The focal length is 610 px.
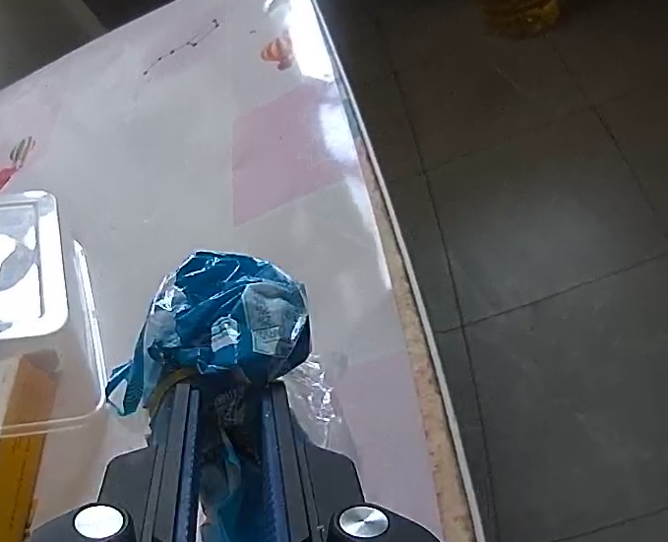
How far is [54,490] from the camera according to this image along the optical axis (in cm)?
26.9

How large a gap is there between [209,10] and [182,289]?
489 mm

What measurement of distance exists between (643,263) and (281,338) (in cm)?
68.7

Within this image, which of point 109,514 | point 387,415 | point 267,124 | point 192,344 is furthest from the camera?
point 267,124

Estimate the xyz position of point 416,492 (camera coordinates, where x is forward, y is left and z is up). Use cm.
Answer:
(20.9, -3.2, -8.0)

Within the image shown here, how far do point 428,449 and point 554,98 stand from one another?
32.63 inches

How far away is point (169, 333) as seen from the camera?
5.42 inches

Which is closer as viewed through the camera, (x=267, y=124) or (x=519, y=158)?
(x=267, y=124)

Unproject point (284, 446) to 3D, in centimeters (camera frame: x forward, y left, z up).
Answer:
(10.2, 0.8, -3.1)

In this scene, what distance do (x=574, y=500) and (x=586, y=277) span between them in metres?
0.276

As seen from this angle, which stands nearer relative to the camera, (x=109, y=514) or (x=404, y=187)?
(x=109, y=514)

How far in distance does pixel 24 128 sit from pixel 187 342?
1.989 ft

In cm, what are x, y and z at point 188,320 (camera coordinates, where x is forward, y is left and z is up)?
(13.9, 3.4, -1.2)

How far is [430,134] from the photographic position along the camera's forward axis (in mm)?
980

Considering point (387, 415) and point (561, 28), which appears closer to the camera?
point (387, 415)

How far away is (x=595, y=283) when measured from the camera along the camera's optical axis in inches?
27.92

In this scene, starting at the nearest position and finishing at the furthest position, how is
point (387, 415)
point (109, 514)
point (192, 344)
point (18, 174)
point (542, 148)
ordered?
point (109, 514)
point (192, 344)
point (387, 415)
point (18, 174)
point (542, 148)

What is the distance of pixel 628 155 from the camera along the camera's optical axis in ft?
2.568

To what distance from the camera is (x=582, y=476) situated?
594mm

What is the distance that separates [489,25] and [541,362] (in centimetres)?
68.4

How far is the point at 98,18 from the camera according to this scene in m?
1.184

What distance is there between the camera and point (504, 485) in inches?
24.75

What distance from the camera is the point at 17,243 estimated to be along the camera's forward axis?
0.974 ft
